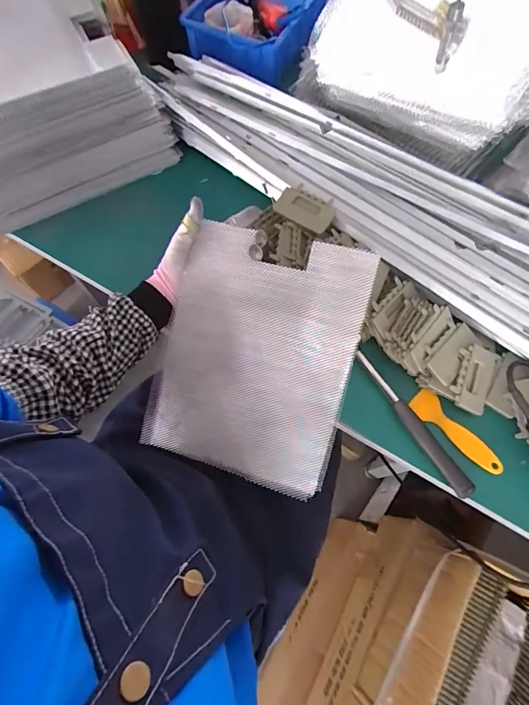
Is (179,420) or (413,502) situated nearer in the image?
(179,420)

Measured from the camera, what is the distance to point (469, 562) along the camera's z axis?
1.785ft

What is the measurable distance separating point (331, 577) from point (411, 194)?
34.37 inches

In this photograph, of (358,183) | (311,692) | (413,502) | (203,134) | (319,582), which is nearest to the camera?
(358,183)

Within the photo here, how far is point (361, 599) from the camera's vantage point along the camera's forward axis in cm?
74.9

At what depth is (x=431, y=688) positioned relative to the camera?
18.94 inches

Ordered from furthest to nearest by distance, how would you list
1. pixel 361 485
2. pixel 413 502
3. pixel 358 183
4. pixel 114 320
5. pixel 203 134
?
pixel 361 485
pixel 413 502
pixel 203 134
pixel 358 183
pixel 114 320

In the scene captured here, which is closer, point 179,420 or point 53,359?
point 53,359

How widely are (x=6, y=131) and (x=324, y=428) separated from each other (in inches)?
22.96

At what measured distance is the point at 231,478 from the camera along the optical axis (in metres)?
0.514

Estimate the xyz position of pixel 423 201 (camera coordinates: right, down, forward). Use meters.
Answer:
(0.227, -0.216, 0.529)

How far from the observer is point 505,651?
0.591 m

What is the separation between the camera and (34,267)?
1402mm

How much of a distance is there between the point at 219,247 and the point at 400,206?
0.266m

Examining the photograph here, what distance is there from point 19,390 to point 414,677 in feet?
2.035

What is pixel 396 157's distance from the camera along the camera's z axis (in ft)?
1.822

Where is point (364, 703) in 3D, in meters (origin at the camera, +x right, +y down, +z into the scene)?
(0.145, 0.509, 0.541)

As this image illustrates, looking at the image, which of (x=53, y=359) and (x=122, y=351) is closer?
(x=53, y=359)

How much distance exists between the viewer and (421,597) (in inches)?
22.31

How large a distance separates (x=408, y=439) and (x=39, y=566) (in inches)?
16.84

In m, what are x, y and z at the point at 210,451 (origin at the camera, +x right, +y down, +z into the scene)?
(-0.077, 0.141, 0.523)

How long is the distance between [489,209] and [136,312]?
1.643 feet

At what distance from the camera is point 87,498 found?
0.270m
